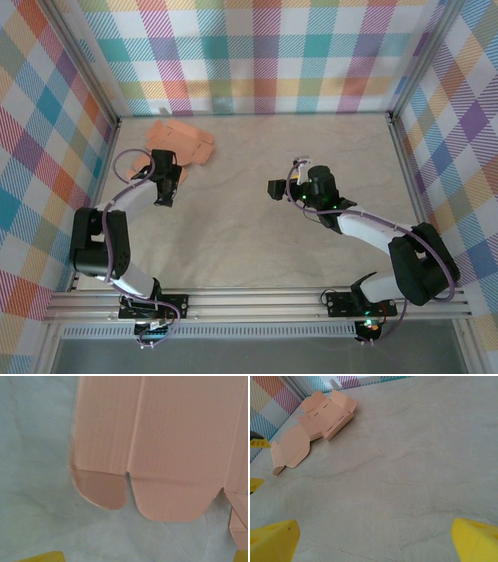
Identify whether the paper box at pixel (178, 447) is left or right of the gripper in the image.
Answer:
Right.
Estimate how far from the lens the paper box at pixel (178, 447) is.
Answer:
16.3 cm.
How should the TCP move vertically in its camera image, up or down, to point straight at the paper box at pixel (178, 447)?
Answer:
Up.
